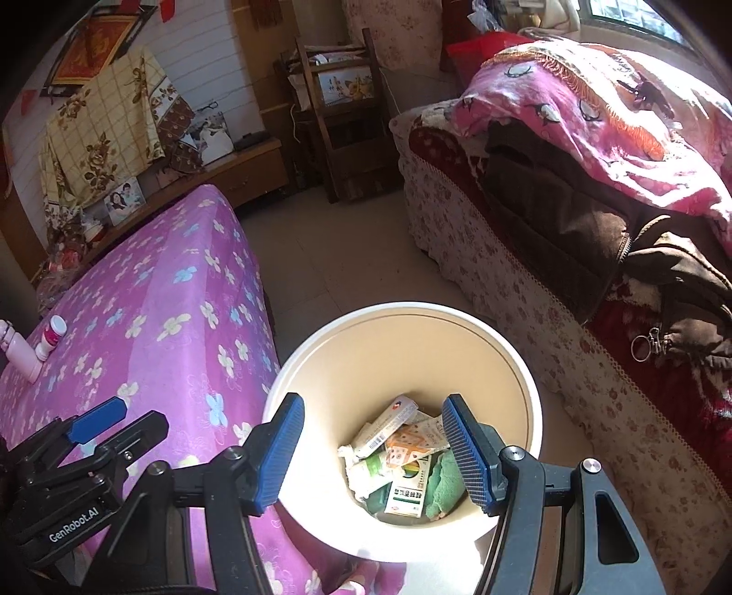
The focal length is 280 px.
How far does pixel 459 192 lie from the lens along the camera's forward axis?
0.52 meters

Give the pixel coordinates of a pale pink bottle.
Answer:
(21,355)

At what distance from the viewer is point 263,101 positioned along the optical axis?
3.815ft

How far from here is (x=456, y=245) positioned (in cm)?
66.4

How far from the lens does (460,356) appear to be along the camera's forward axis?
32.0 centimetres

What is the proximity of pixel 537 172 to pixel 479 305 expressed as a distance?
0.42m

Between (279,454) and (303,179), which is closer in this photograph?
(279,454)

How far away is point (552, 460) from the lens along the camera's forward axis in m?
0.46

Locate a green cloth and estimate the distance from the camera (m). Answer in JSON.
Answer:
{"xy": [446, 485], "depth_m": 0.334}

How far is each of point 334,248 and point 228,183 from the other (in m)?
0.72

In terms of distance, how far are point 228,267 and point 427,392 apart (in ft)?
1.32

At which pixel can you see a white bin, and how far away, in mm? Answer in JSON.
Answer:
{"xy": [412, 357], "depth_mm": 366}

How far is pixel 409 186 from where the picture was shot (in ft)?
2.51

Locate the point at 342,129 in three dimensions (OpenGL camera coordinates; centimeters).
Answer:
(-14.1, 96.9, -116.1)

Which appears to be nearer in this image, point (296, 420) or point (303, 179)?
point (296, 420)

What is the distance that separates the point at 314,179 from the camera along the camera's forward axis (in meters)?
1.58

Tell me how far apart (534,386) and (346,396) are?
24.9 centimetres

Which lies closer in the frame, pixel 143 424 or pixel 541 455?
pixel 143 424

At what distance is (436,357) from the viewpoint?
0.35m

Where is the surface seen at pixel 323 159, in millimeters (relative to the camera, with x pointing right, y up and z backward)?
(-226, 780, -1164)

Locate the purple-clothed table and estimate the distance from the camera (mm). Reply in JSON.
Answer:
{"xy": [160, 298], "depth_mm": 285}
